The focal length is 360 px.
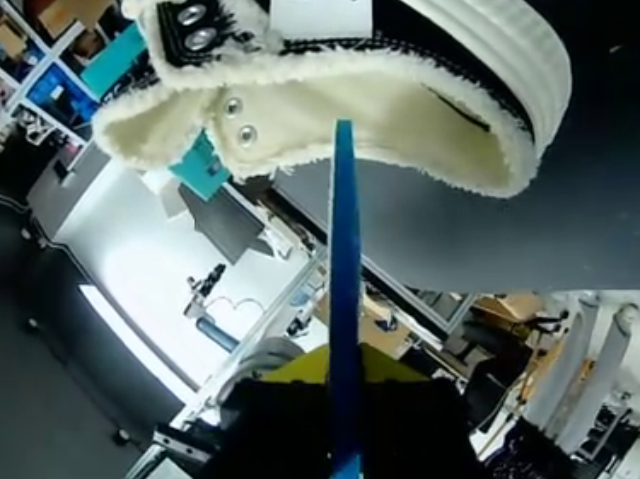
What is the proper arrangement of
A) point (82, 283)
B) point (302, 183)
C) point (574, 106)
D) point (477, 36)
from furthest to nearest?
point (82, 283), point (302, 183), point (574, 106), point (477, 36)

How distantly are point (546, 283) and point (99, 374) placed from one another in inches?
156.67

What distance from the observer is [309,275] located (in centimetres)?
149.7

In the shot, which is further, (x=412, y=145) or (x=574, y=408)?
(x=574, y=408)

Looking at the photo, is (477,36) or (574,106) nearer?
(477,36)

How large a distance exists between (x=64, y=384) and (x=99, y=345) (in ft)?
2.047

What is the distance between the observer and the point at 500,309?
1855 millimetres

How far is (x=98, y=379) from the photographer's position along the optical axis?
301.5 cm

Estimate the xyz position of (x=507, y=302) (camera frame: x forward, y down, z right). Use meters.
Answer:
(1.675, 0.348, 0.971)

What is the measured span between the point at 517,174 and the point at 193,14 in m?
0.136

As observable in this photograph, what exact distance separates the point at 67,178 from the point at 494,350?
14.838 feet

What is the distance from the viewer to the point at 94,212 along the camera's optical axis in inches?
136.84

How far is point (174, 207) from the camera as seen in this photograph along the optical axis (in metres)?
3.384

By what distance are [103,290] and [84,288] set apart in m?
0.234

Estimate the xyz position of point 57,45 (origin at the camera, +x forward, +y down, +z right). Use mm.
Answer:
(1995, -1492, -2169)

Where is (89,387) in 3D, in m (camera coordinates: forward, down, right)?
(2.928, 1.580, -2.385)

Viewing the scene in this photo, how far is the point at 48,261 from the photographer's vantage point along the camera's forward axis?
330.4cm

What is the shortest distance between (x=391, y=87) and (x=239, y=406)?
142mm

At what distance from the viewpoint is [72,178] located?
3393mm

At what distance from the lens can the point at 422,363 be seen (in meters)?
2.704

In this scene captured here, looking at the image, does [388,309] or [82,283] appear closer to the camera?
[388,309]

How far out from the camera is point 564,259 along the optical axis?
214 mm

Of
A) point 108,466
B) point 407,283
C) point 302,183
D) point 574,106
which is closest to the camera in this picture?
point 574,106
